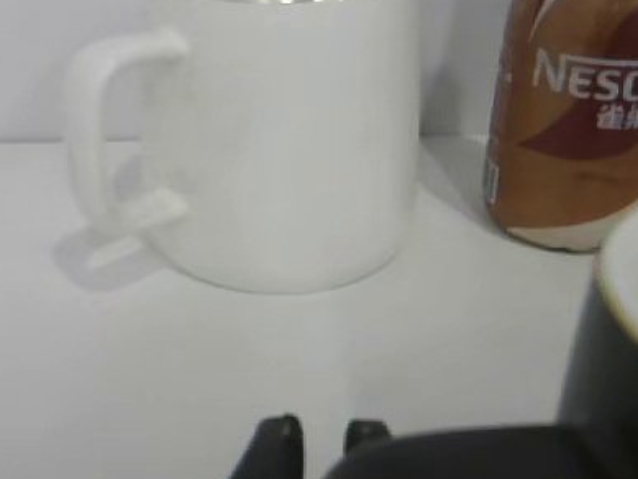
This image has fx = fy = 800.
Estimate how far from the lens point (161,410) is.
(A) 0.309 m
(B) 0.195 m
B
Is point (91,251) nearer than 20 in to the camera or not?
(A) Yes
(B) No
A
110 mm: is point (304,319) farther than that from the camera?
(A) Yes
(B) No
A
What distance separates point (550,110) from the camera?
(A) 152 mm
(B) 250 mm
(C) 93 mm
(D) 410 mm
B
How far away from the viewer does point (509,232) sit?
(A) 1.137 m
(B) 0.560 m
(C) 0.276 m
C
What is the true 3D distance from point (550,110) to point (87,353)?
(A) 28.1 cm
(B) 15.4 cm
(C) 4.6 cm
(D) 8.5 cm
B
